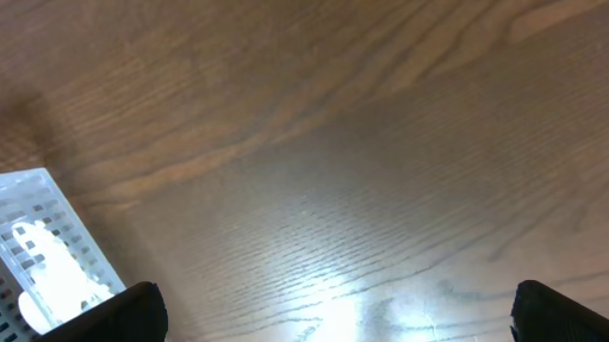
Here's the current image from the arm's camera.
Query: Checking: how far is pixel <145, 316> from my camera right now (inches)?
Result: 3.6 in.
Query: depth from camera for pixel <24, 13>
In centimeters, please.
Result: 36.8 cm.
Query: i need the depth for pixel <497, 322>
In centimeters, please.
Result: 35.7 cm.
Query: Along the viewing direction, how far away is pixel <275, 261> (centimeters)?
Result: 37.9 cm.
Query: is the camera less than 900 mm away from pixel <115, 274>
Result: Yes.
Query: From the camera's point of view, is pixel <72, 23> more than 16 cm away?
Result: Yes.
